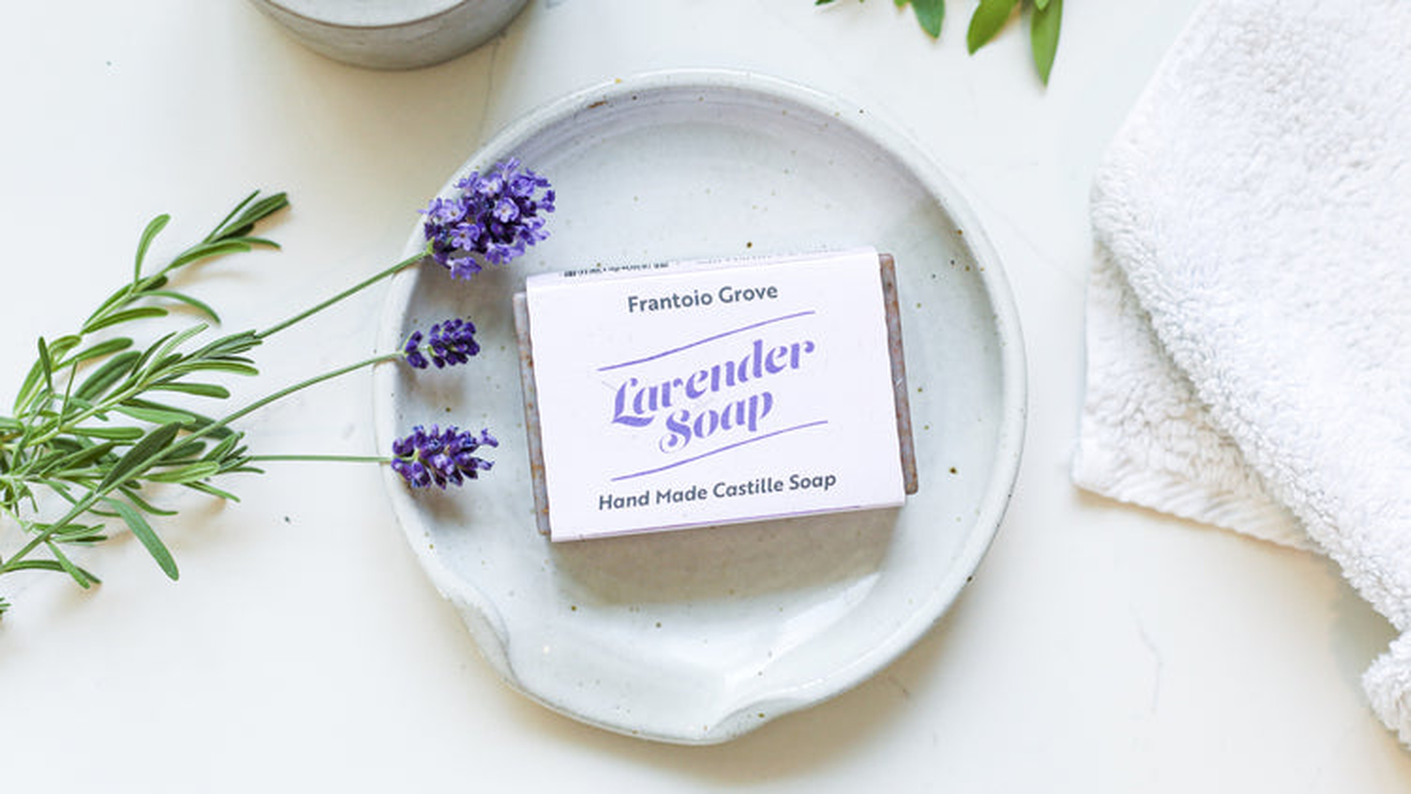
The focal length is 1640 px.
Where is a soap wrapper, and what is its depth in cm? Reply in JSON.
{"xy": [712, 392], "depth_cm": 34.3}
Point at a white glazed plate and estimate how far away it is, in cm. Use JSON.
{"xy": [713, 580], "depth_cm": 36.5}
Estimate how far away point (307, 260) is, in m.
0.370
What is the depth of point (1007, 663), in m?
0.373
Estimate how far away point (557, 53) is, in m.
0.369
